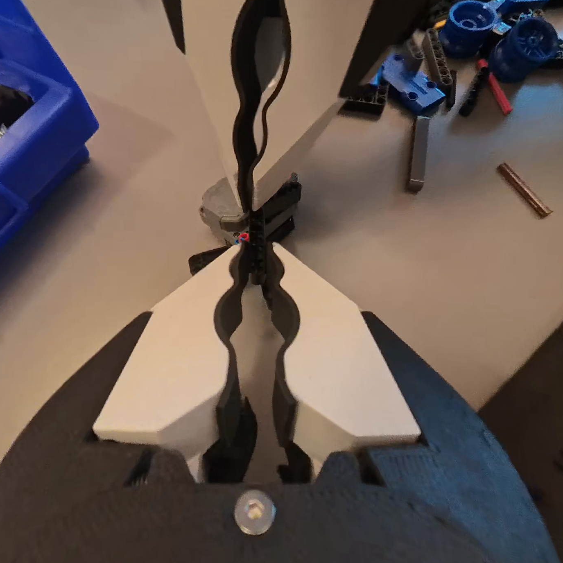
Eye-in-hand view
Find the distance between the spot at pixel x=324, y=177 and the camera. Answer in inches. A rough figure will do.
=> 8
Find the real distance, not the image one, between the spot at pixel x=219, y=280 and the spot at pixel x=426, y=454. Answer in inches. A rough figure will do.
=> 3
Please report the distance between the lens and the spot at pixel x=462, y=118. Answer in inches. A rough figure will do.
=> 9
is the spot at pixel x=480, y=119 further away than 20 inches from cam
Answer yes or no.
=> no
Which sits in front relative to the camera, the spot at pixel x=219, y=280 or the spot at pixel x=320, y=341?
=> spot at pixel x=320, y=341
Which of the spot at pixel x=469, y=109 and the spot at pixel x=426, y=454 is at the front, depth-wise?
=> spot at pixel x=426, y=454
